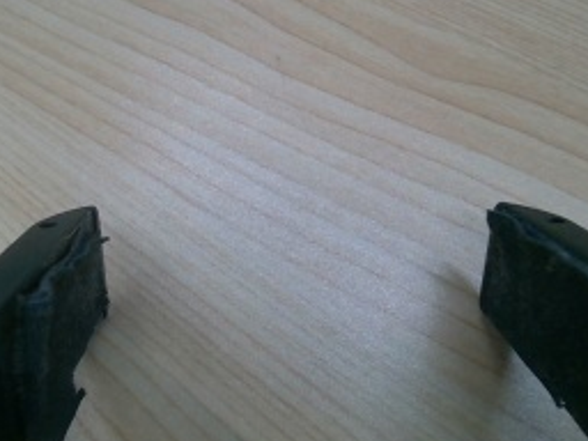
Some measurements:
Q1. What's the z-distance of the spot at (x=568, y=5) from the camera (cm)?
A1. 15.3 centimeters

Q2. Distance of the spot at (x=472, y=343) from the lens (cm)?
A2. 10.7 centimeters

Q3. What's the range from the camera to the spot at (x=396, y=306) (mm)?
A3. 109 millimeters

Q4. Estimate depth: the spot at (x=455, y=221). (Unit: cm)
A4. 11.9 centimeters

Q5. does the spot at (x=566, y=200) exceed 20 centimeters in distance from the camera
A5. nope

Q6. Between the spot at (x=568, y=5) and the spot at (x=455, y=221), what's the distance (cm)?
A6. 8.6 centimeters

